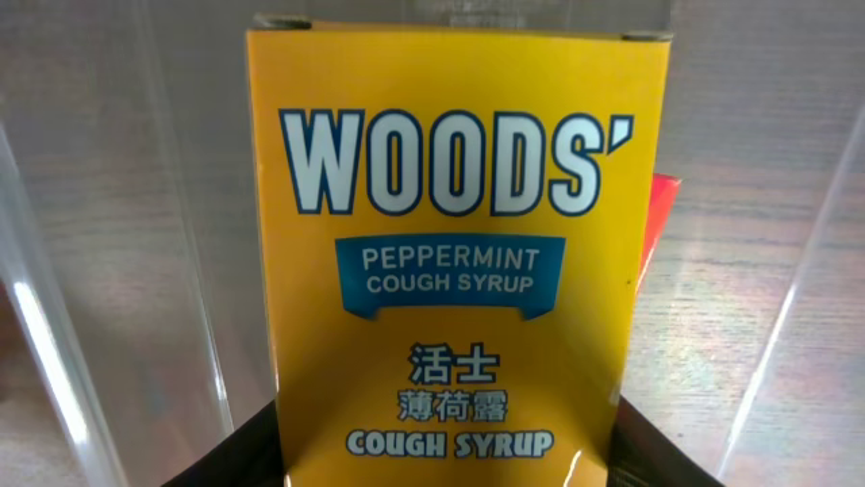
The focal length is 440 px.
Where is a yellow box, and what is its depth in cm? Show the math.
Pixel: (454, 142)
Opposite edges: (262, 255), (639, 255)
Span in the image = 639 - 262 = 377 px
Physical span: about 5.6 cm
Depth = focal length * physical span / span in the image = 440 * 5.6 / 377 = 6.5 cm
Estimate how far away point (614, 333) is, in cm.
6.8
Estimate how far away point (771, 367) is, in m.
0.177
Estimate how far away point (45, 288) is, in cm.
17.3
